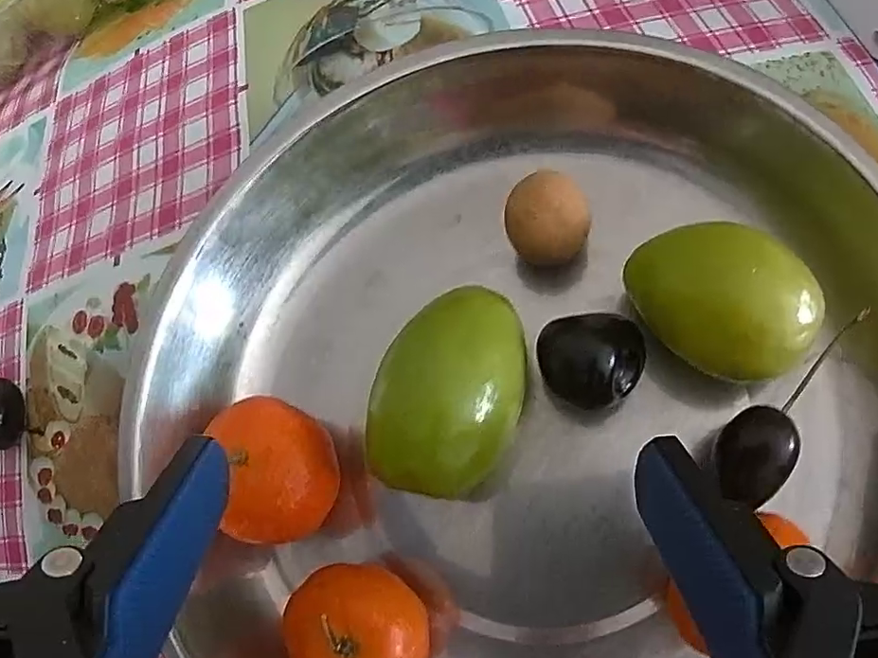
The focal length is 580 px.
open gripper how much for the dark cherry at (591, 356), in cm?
Maybe 2.7 cm.

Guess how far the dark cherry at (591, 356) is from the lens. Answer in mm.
About 137 mm from the camera.

